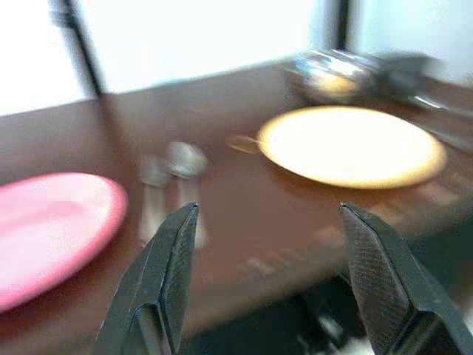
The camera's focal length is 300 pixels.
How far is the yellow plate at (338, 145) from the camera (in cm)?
39.3
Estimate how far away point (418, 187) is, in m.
0.321
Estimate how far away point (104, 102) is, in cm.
72.7
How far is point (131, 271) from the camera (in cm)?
7.5
